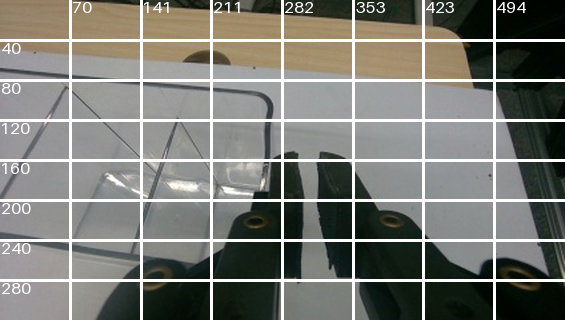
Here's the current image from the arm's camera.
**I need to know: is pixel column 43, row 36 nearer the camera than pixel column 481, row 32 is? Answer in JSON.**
{"estimate": true}

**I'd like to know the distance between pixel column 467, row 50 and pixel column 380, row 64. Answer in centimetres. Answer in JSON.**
{"estimate_cm": 97}

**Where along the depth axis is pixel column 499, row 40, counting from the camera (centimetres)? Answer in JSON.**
{"estimate_cm": 95}

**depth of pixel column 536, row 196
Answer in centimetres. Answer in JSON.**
{"estimate_cm": 85}

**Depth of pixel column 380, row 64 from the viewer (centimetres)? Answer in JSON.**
{"estimate_cm": 28}

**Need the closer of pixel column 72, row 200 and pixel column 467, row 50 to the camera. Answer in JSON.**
{"estimate": "pixel column 72, row 200"}

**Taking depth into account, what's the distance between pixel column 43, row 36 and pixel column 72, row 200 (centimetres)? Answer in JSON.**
{"estimate_cm": 22}

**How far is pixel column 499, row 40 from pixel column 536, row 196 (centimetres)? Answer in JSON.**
{"estimate_cm": 51}

